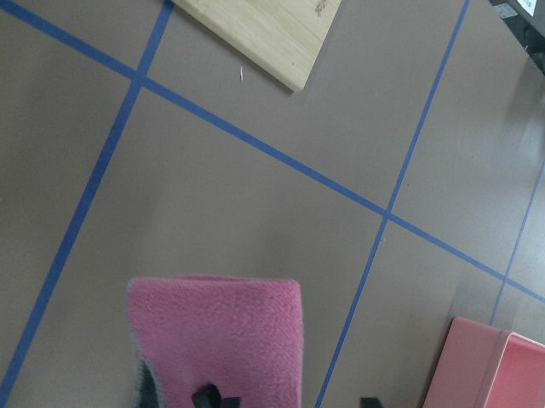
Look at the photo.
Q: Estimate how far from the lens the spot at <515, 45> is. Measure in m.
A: 0.715 m
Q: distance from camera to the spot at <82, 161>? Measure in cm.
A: 36.5 cm
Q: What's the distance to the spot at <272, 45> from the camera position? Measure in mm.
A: 436 mm
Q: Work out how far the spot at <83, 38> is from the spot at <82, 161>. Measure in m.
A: 0.110 m
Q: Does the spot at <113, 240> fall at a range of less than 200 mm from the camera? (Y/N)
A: N
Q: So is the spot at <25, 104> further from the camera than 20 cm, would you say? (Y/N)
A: Y
